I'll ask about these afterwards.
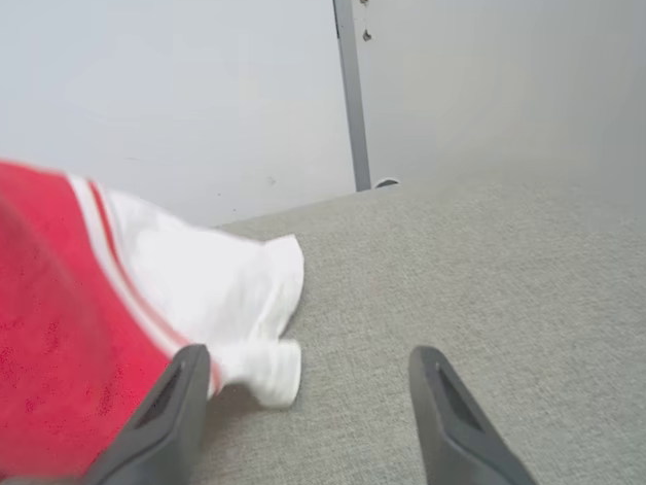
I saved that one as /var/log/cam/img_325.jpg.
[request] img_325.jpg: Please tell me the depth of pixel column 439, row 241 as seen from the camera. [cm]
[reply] 33.3 cm
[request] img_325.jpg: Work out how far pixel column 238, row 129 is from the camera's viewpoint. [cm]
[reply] 56.8 cm
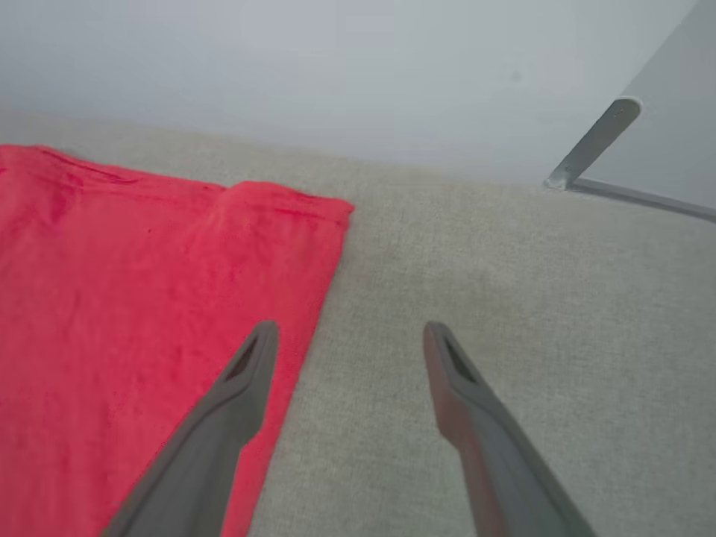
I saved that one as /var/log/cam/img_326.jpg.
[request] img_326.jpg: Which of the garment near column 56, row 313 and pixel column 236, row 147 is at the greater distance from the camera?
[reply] pixel column 236, row 147
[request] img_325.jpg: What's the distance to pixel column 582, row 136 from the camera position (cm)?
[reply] 70.8 cm
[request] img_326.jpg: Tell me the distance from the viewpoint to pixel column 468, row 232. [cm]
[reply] 27.6 cm
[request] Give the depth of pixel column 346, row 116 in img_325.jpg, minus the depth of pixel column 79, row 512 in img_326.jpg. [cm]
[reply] 39.4 cm
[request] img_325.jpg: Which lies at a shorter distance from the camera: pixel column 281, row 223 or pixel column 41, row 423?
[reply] pixel column 41, row 423
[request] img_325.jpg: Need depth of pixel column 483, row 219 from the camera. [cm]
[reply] 35.3 cm
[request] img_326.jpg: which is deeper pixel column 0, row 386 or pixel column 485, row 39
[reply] pixel column 485, row 39
